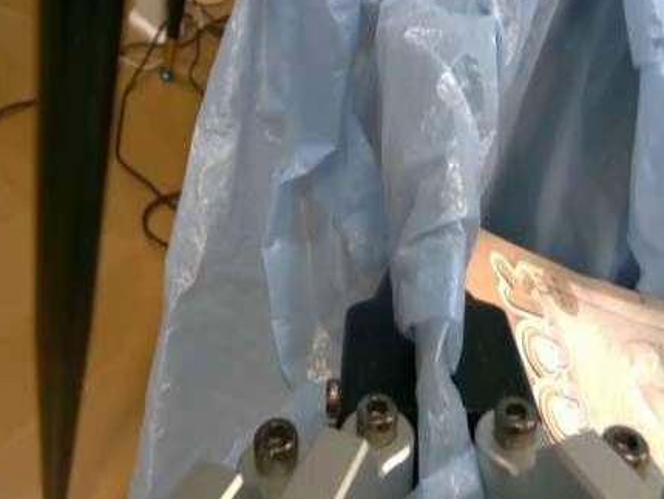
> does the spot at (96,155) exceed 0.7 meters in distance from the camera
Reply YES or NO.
NO.
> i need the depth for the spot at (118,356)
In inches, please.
It's roughly 33.4 inches from the lens.
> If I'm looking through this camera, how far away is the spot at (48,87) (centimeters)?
Roughly 33.0 centimeters from the viewpoint.
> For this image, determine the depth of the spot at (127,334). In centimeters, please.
It's roughly 87.1 centimeters from the lens.
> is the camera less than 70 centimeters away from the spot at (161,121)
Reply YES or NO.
NO.
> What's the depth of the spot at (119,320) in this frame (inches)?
That's 34.6 inches.
